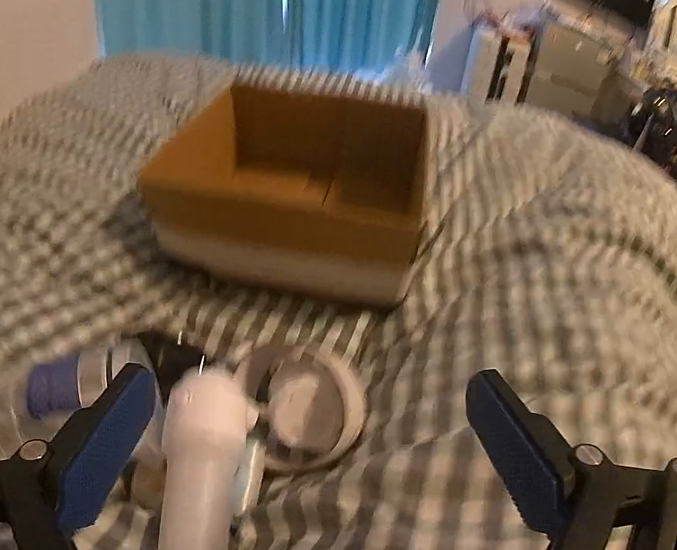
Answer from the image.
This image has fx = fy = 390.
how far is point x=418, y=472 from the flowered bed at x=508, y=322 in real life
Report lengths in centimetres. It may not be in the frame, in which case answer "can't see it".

can't see it

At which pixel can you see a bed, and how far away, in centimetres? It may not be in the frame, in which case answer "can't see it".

x=535, y=275, 26.7 cm

